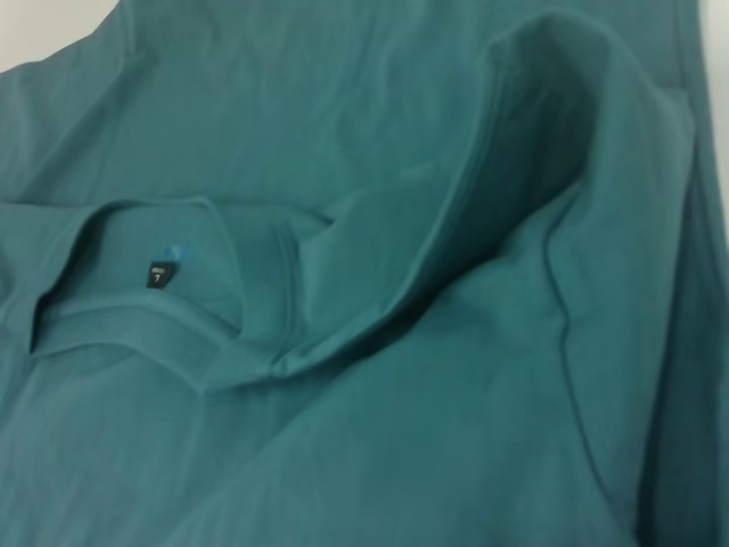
Compute the norm of the vector from pixel (91, 45) to pixel (30, 139).
A) 89 millimetres B) 48 millimetres

A

pixel (91, 45) further from lens than pixel (557, 357)
A) Yes B) No

A

In the actual world, pixel (328, 334) is how far from pixel (209, 388)?
A) 116 millimetres B) 60 millimetres C) 225 millimetres D) 31 millimetres

B

How far are pixel (63, 421) and pixel (557, 357) from each other?
A) 246 millimetres B) 472 millimetres

A

